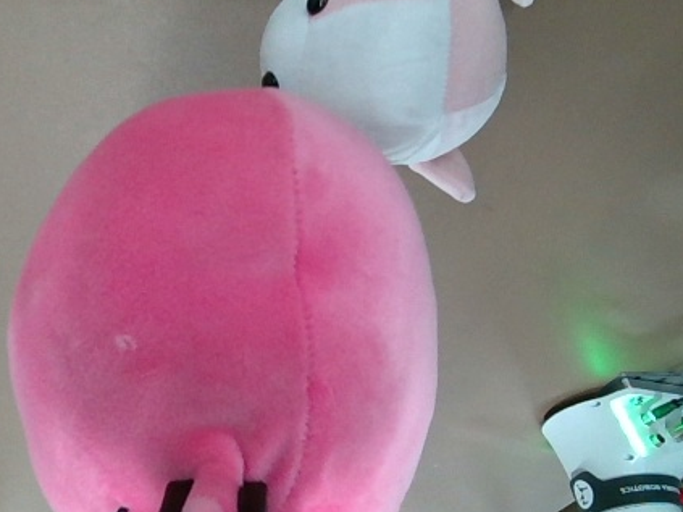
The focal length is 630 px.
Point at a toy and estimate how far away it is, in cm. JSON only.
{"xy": [223, 315], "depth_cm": 18.0}
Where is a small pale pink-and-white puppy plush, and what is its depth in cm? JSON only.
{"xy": [398, 42], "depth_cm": 24.7}
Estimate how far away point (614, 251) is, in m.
0.608
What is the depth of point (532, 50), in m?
0.436
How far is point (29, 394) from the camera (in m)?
0.191
